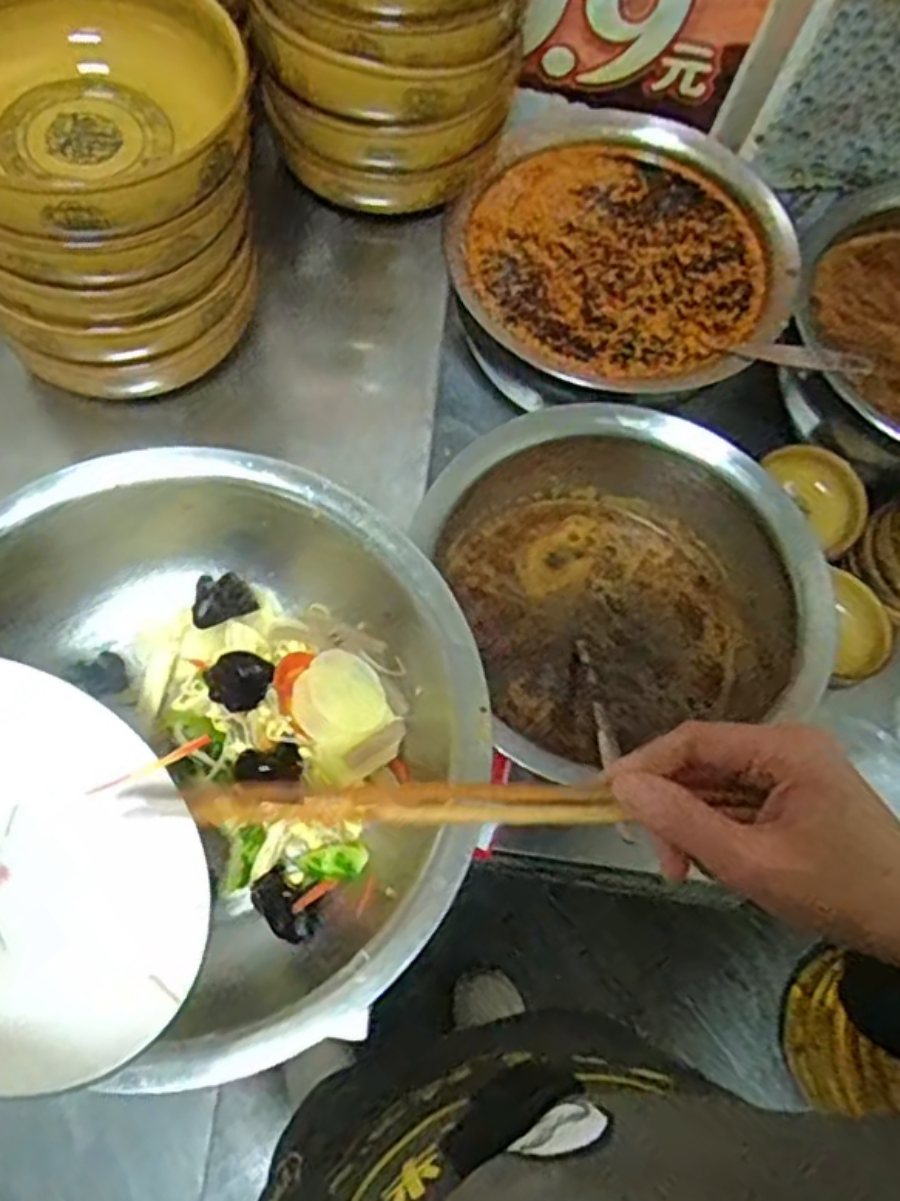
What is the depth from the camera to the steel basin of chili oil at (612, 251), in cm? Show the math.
Edges: (445, 257), (801, 257)
Physical size across the view: about 31.2 cm
Apparent size = 801 - 445 = 356 px
Focal length: about 890 px
Distance = focal length * physical size / apparent size = 890 * 31.2 / 356 = 78.0 cm
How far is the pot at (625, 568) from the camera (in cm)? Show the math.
Edges: (472, 637), (817, 538)
Physical size across the view: about 27.5 cm
Apparent size = sqrt((817 - 472)^2 + (637 - 538)^2) = 359 px
Distance = focal length * physical size / apparent size = 890 * 27.5 / 359 = 68.2 cm
